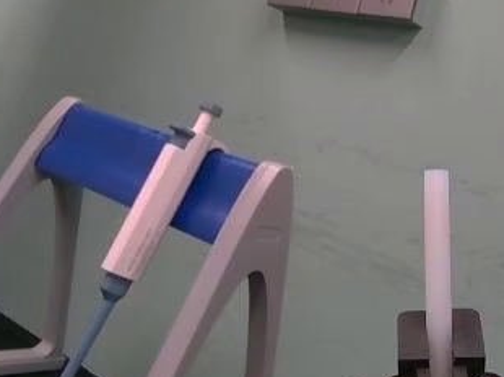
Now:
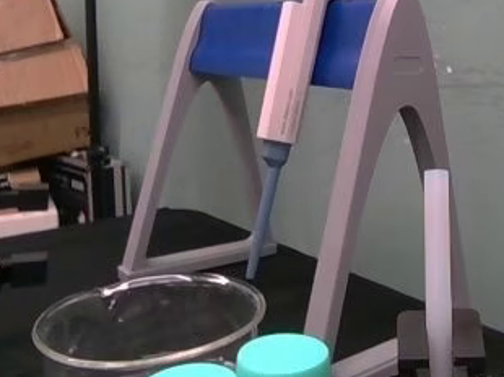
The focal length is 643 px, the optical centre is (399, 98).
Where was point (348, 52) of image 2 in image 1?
[215, 207]
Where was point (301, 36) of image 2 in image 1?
[174, 181]
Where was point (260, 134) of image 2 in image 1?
[106, 264]
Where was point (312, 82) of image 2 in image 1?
[171, 224]
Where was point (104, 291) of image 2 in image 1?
out of view
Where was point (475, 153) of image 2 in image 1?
[289, 294]
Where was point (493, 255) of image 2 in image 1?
out of view
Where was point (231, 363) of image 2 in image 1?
out of view
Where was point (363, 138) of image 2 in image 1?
[211, 297]
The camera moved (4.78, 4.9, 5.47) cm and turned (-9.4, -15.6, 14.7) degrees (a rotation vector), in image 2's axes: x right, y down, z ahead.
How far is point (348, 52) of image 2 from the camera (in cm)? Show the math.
Match in image 1: (215, 207)
Lens distortion: small
With the camera's turn undone = (215, 207) rotated by (9.4, 15.6, -14.7) degrees = (413, 118)
Shift in y = 118 − 52 = 66 px
Pixels from centre = 118 − 98 = 20 px
Depth = (focal length × move down − pixels from centre × move ahead) ÷ shift = (643 × 4.9 − 20 × 5.47) ÷ 66 = (3150.7 − 109.4) ÷ 66 = 3041.3 ÷ 66 = 46.1 cm
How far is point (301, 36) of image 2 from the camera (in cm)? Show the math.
Match in image 1: (174, 181)
Lens distortion: small
With the camera's turn undone = (174, 181) rotated by (9.4, 15.6, -14.7) degrees = (371, 103)
Shift in x = 371 − 301 = 70 px
Pixels from centre = 371 − 399 = -28 px
Depth = (focal length × move right − pixels from centre × move ahead) ÷ shift = (643 × 4.78 − (-28) × 5.47) ÷ 70 = (3073.54 − (-153.16)) ÷ 70 = 3226.7 ÷ 70 = 46.1 cm
